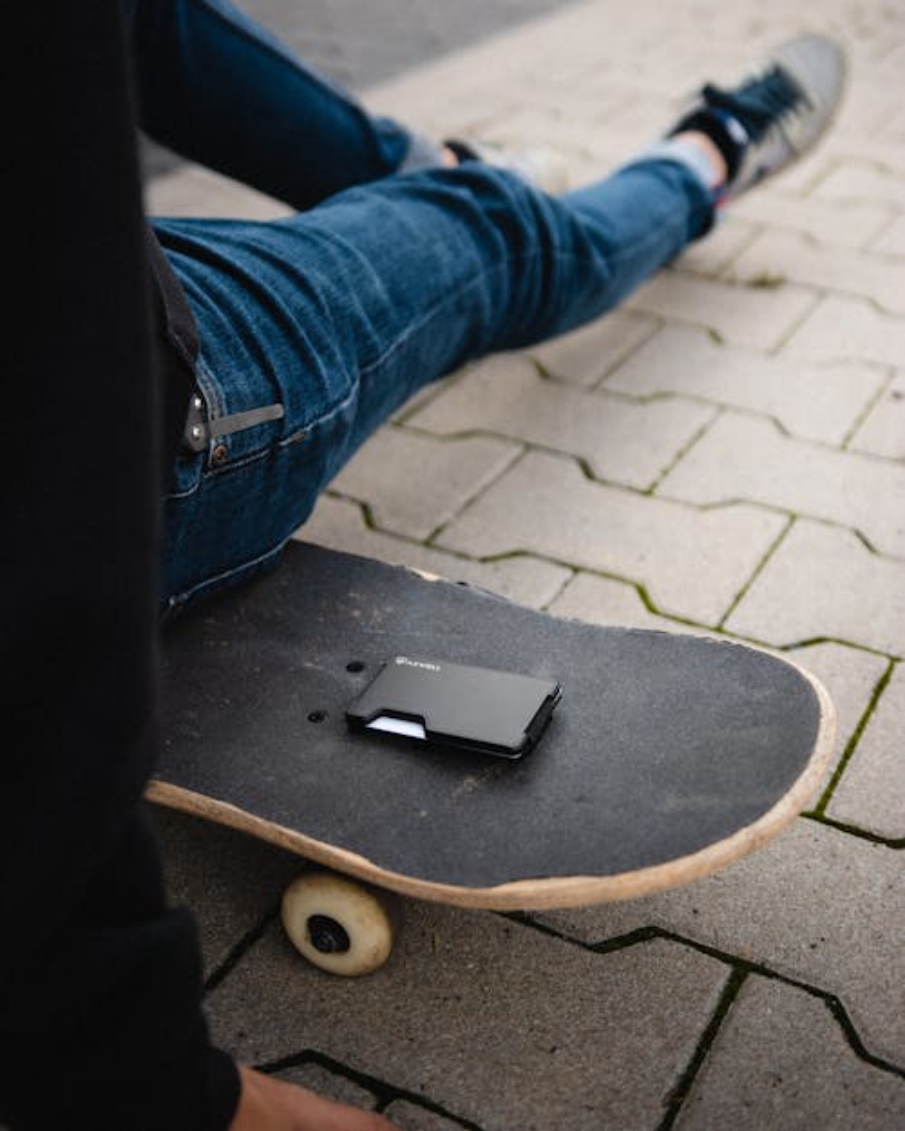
Please, the length of the paving stone at 619,536? A rough figure will do.
Answer: about 0.18 m
The paving stone at 619,536 vs the skateboard, which is nearer the lens?
Answer: the skateboard
